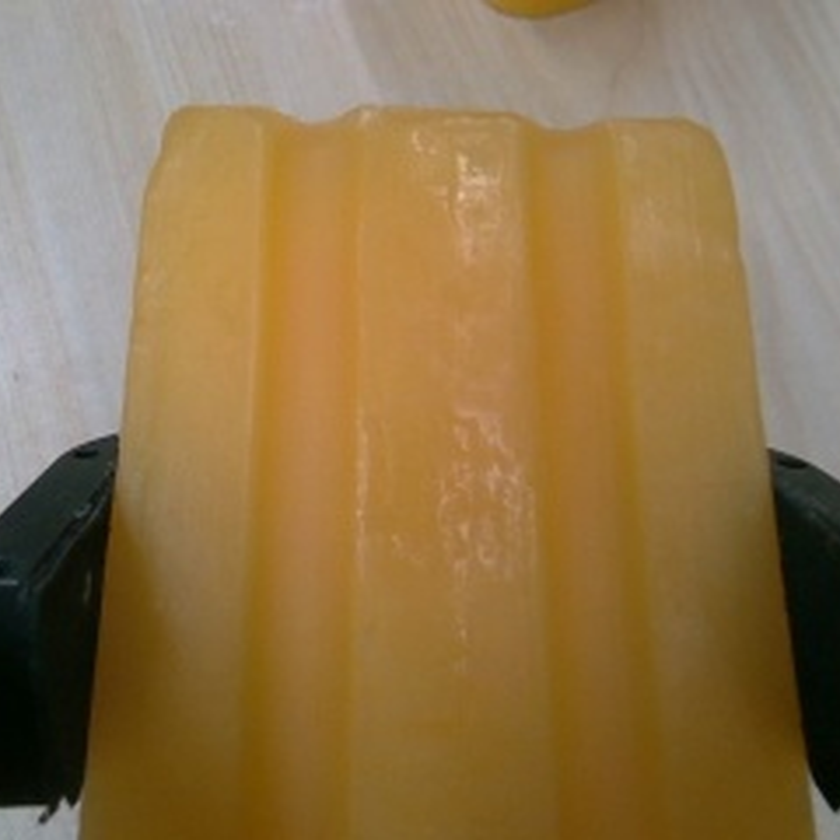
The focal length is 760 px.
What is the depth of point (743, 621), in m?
0.076
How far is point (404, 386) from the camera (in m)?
0.081
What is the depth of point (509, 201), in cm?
8.7
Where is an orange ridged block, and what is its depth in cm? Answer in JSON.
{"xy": [446, 628], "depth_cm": 7.4}
